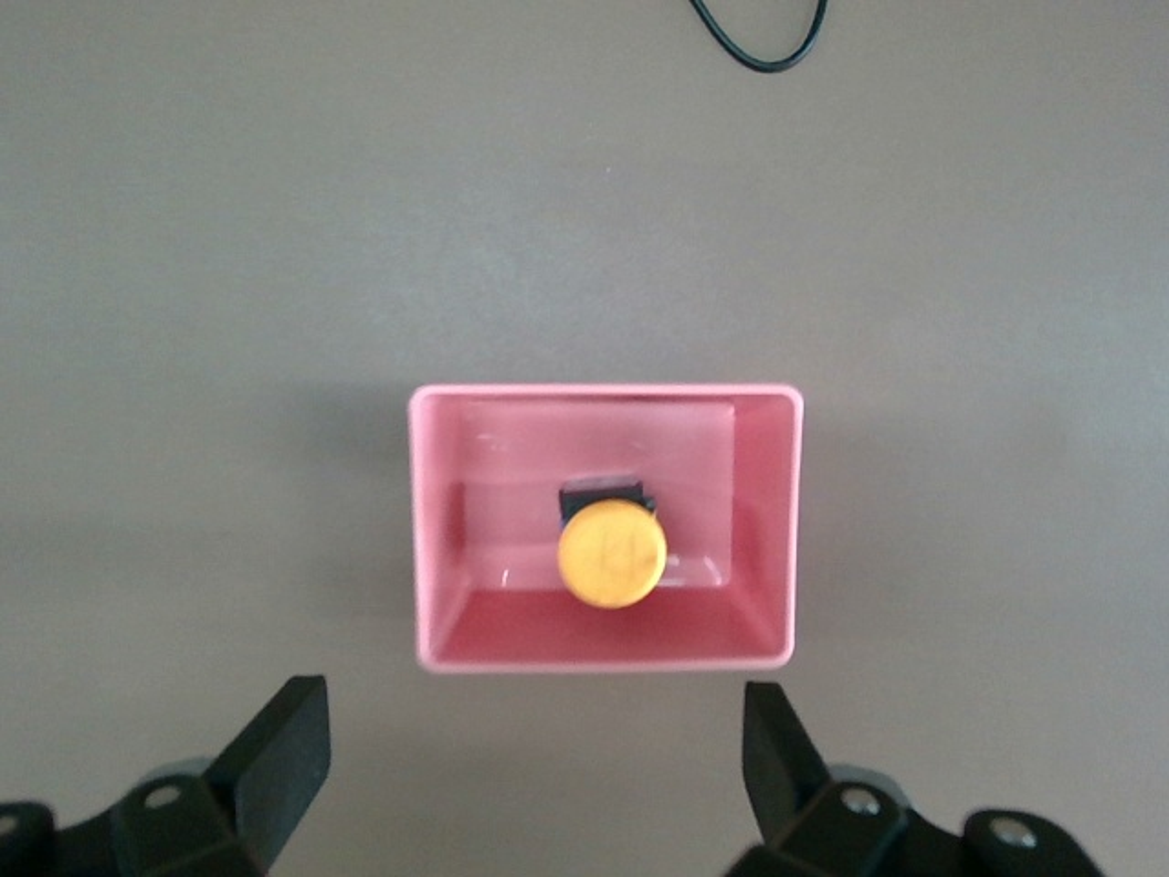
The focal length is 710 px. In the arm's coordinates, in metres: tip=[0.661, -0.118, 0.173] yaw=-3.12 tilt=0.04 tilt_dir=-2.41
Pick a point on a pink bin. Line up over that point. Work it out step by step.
Pink bin: at (713, 448)
Where the gripper would land: (551, 534)
Offset right in the image ≈ 0.077 m
Offset up in the image ≈ 0.040 m
Image right, in the arm's axes = (cos(yaw), sin(yaw)) = (cos(-3.12), sin(-3.12)) = (-1.000, -0.022)
Image up, in the arm's axes = (-sin(yaw), cos(yaw)) = (0.022, -1.000)
Move = offset right · image right + offset up · image up = 0.077 · (-1.000, -0.022) + 0.040 · (0.022, -1.000) = (-0.076, -0.042) m
Goal = tip + move = (0.661, -0.118) + (-0.076, -0.042) = (0.585, -0.160) m
Length of the move = √((-0.076)² + (-0.042)²) = 0.087 m
Lined up before the move (within 0.02 m)? 0.087 ≥ 0.02, so no
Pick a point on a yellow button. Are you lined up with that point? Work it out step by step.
Yellow button: at (610, 556)
Where the gripper would land: (551, 534)
Offset right in the image ≈ 0.022 m
Offset up in the image ≈ 0.010 m (measured parallel to the ground, though from here the point appears below the landing spot)
Image right, in the arm's axes = (cos(yaw), sin(yaw)) = (cos(-3.12), sin(-3.12)) = (-1.000, -0.022)
Image up, in the arm's axes = (-sin(yaw), cos(yaw)) = (0.022, -1.000)
Move = offset right · image right + offset up · image up = 0.022 · (-1.000, -0.022) + 0.010 · (0.022, -1.000) = (-0.022, -0.010) m
Goal = tip + move = (0.661, -0.118) + (-0.022, -0.010) = (0.639, -0.128) m
Length of the move = √((-0.022)² + (-0.010)²) = 0.024 m
Lined up (within 0.02 m)? 0.024 ≥ 0.02, so no
